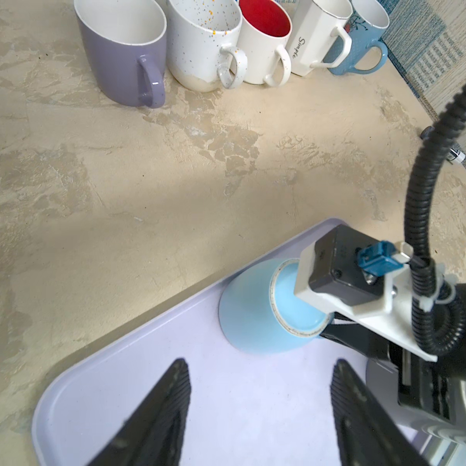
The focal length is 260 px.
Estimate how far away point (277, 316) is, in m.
0.198
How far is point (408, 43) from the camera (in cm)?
63.7
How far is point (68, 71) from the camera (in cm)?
32.2
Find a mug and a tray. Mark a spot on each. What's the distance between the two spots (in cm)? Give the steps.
Mug: at (121, 26), depth ~ 31.6 cm
Tray: at (259, 411), depth ~ 26.2 cm
Gap across the image ~ 43.3 cm
Depth gap = 31.6 - 26.2 = 5.4 cm
Total distance = sqrt(gap across the image**2 + depth gap**2) = sqrt(43.3**2 + 5.4**2) = 43.6 cm
